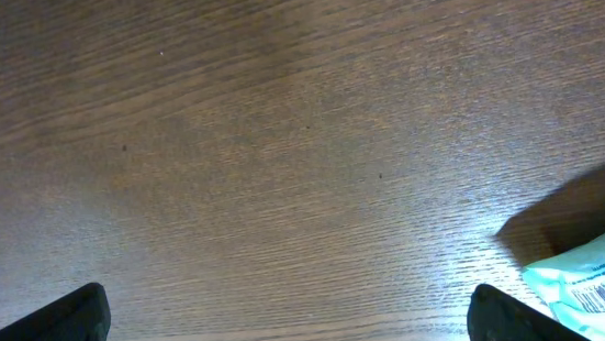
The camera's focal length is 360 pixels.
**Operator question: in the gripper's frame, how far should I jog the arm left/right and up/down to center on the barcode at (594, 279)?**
It's 5.4in right and 1.4in down in the gripper's frame.

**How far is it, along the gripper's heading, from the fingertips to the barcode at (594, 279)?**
Looks like 2.0in.

